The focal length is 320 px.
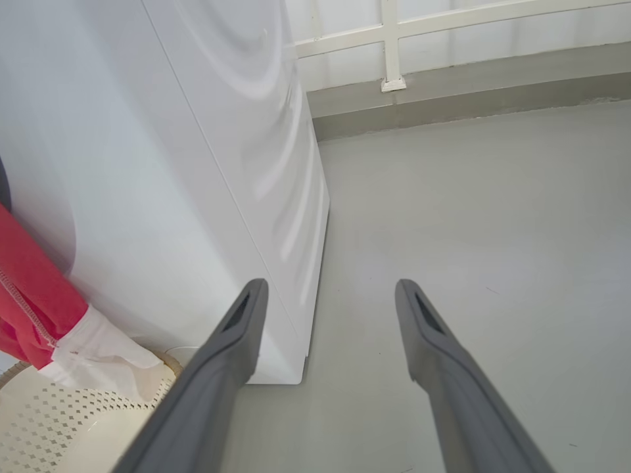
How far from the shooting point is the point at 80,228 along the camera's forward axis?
243mm

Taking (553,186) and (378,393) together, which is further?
(553,186)

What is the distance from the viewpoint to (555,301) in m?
0.429

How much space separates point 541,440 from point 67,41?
498mm

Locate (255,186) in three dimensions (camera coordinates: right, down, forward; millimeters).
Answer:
(-59, -48, 314)

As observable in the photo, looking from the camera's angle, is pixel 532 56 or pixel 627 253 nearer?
pixel 627 253

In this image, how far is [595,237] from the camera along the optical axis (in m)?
0.487

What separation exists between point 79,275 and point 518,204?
0.651 m

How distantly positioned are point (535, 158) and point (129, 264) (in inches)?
29.26

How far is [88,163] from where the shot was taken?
201 mm

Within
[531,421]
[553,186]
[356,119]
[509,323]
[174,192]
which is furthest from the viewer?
[356,119]

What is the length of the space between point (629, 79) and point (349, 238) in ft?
2.595

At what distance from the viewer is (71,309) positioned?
273mm

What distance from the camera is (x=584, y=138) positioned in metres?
0.666

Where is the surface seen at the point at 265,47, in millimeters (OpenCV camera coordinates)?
(-59, -218, 368)

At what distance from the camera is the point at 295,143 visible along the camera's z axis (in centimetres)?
46.0

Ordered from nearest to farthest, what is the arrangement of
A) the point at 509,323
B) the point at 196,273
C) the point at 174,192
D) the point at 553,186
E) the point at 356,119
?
the point at 174,192, the point at 196,273, the point at 509,323, the point at 553,186, the point at 356,119

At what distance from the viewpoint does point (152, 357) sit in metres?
0.335

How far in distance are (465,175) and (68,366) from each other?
2.286 ft

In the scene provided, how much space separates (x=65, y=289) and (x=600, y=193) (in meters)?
0.774

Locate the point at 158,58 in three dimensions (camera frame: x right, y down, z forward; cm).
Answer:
(-9.5, -10.8, 19.2)

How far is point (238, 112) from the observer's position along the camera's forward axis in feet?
0.953
